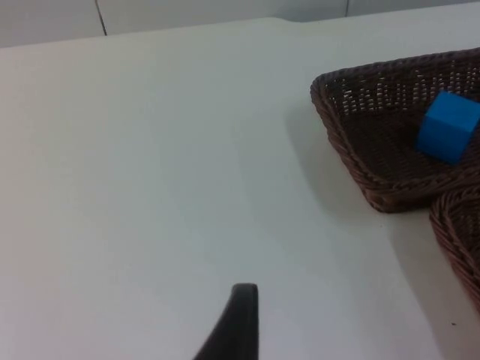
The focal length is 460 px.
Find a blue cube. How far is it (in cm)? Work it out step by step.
Pixel: (451, 120)
Edge pixels: (435, 157), (461, 96)
Size in the image = sqrt((461 - 435)^2 + (157 - 96)^2) = 66 px
Actual size ≈ 6.9 cm
Distance from the camera = focal length * actual size / size in the image = 460 * 6.9 / 66 = 48.1 cm
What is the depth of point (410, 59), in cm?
54.8
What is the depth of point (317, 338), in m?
0.401
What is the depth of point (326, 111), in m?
0.494
